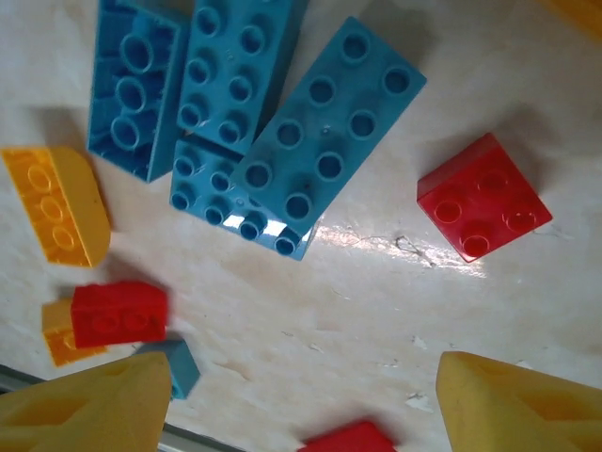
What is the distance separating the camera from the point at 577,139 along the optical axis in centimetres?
12.4

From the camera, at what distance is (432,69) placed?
5.00 inches

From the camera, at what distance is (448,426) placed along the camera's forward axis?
0.290 feet

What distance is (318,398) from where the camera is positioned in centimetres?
22.2

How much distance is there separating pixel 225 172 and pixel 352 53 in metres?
0.063

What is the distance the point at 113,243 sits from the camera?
212 mm

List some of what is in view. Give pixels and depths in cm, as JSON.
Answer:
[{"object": "red lego", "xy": [485, 196], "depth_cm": 12.2}, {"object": "yellow lego", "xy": [61, 206], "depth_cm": 18.0}, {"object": "red brick", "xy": [353, 437], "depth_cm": 21.4}]

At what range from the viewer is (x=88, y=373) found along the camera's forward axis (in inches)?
3.03

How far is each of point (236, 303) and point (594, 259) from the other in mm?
164

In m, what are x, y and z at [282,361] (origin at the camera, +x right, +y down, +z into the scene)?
(-0.011, 0.076, 0.216)

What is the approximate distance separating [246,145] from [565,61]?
0.356 ft

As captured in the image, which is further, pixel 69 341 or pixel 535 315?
pixel 69 341

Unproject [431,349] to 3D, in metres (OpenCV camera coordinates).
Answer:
(0.064, 0.059, 0.181)

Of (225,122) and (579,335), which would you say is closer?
(225,122)

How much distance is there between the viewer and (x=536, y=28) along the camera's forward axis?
114 mm

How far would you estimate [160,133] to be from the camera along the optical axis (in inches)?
5.55

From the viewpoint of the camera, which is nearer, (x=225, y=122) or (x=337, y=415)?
(x=225, y=122)
